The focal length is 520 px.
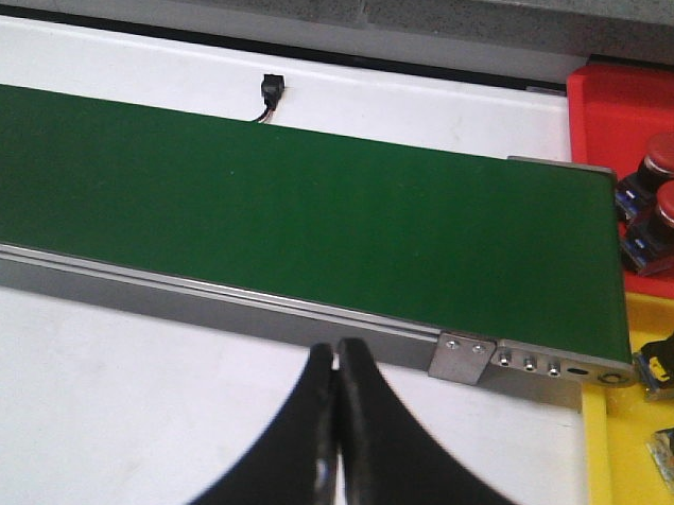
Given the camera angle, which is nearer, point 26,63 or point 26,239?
point 26,239

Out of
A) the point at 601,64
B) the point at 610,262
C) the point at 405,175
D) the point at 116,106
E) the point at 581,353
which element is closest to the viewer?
the point at 581,353

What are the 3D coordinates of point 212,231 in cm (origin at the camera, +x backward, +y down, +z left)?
(-35.6, -1.4, 8.5)

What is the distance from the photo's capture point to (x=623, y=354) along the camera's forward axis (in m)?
0.31

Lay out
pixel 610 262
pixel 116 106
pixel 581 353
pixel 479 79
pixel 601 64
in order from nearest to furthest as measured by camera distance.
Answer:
pixel 581 353
pixel 610 262
pixel 116 106
pixel 601 64
pixel 479 79

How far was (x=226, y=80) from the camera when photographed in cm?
54.8

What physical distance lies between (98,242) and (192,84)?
0.26 m

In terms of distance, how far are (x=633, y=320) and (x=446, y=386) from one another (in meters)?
0.14

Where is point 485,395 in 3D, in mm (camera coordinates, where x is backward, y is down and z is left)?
(-366, 98, -103)

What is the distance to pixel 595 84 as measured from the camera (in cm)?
50.9

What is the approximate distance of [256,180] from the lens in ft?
1.25

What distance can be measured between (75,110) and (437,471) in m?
0.44

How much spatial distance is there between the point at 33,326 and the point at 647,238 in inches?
18.10

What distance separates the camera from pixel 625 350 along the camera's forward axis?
308 mm

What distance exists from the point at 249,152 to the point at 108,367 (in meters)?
0.19

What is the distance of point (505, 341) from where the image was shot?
312 mm

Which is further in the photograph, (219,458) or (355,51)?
(355,51)

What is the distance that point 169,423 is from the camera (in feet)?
1.17

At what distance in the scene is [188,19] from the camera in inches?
22.53

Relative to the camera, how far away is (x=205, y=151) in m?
0.40

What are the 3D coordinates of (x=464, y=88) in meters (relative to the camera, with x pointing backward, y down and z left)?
(-0.539, -0.169, -0.131)

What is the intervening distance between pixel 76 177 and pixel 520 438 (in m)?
0.36

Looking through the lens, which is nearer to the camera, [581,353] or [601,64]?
[581,353]
